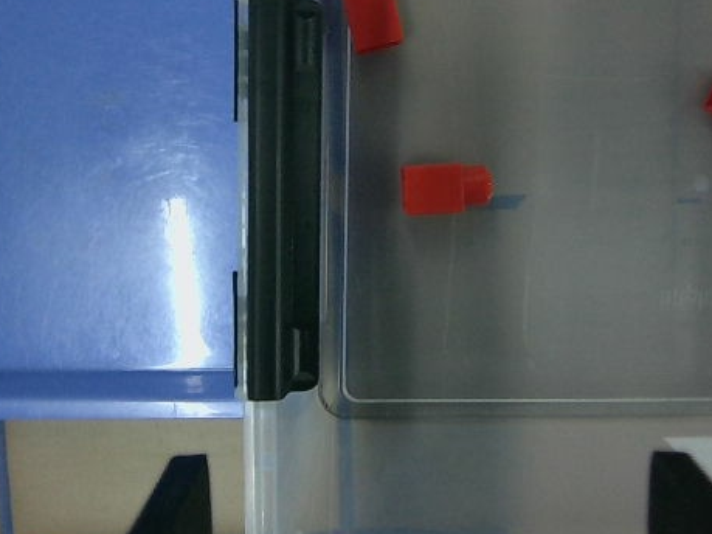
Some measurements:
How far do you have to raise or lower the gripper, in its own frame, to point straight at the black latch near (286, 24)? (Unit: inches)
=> Move the gripper 4.6 in up.
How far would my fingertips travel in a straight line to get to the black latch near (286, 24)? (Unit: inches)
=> roughly 8.1 in
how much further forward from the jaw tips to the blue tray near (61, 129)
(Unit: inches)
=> Roughly 12.8 in.
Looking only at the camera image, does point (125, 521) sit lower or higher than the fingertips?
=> Point (125, 521) is lower in the camera image.
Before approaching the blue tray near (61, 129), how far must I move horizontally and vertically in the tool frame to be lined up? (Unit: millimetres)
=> It's 222 mm to the left and 72 mm up in the gripper's frame.
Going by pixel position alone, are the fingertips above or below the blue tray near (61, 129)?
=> The fingertips appear below the blue tray near (61, 129) in the shot.
